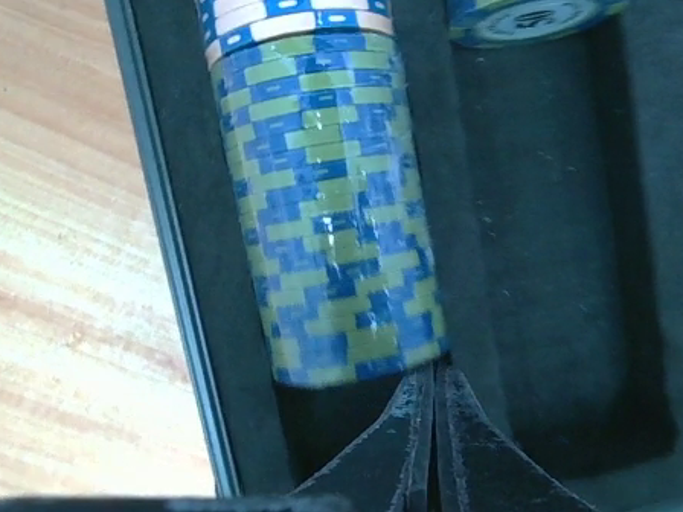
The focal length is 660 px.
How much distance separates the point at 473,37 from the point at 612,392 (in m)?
0.097

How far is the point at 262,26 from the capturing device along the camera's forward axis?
0.128m

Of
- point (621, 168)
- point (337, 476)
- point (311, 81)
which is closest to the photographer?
point (337, 476)

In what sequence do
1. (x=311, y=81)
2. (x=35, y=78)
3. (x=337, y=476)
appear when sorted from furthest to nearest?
1. (x=35, y=78)
2. (x=311, y=81)
3. (x=337, y=476)

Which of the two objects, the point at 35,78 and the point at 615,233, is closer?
the point at 615,233

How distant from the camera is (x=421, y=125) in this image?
0.143 metres

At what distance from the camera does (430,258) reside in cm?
13.9

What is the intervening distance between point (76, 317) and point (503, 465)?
147 millimetres

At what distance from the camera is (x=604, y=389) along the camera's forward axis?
0.166 meters

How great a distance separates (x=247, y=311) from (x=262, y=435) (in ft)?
0.091

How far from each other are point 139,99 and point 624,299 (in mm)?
121

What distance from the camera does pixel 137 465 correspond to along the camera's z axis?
0.199 m

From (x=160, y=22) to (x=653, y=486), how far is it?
153mm

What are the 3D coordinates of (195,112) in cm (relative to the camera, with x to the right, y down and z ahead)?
(-2.9, -2.9, 14.3)

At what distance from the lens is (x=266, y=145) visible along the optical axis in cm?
13.1

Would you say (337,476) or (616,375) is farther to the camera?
(616,375)

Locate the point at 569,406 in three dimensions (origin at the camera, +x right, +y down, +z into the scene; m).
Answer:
(0.061, 0.040, 0.167)

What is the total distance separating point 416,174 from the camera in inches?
5.51

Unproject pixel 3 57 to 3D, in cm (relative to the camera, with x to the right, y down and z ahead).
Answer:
(-8.9, -5.2, 19.3)

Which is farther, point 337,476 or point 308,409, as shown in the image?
point 308,409

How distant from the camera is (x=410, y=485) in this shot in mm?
80

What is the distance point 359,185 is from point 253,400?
0.053 meters

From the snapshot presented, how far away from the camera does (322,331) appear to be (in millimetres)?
131
